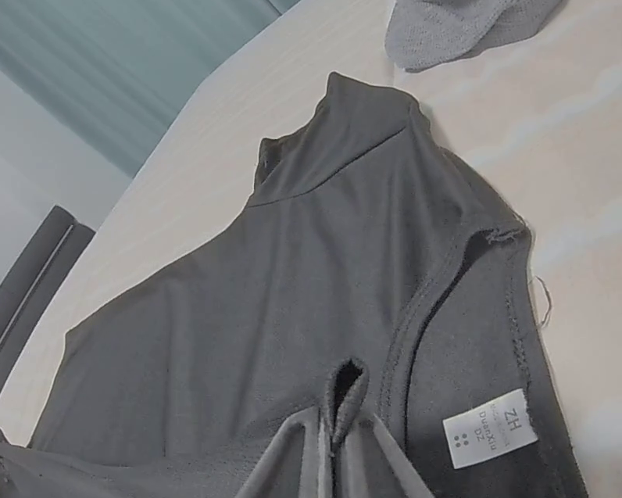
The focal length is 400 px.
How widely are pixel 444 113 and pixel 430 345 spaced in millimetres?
167

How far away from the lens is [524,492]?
0.110m

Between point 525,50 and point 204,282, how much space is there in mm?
321

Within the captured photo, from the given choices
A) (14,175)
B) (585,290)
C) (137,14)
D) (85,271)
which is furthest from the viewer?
(14,175)

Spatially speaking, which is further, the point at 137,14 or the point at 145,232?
the point at 137,14

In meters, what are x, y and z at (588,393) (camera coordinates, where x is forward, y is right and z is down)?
(0.118, 0.093, 0.051)

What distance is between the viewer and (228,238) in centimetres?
38.2

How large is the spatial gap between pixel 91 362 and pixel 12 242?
2199 millimetres

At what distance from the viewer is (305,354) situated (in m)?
0.220

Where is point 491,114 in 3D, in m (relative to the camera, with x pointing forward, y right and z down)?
(0.227, 0.112, -0.082)

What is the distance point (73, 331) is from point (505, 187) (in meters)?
0.629

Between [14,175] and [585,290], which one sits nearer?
[585,290]

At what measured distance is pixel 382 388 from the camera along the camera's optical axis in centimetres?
17.2

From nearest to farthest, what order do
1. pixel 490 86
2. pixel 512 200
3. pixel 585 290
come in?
pixel 585 290 → pixel 512 200 → pixel 490 86

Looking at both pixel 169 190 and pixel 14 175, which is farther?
pixel 14 175

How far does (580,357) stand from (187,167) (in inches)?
26.15

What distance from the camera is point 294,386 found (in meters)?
0.212

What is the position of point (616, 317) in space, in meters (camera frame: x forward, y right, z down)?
(0.123, 0.109, 0.027)

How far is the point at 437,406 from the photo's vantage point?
15.4cm

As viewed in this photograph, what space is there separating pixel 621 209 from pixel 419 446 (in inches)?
4.94

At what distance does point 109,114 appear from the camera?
228.9 centimetres

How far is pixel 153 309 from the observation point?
1.334ft

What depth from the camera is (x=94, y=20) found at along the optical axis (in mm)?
1761
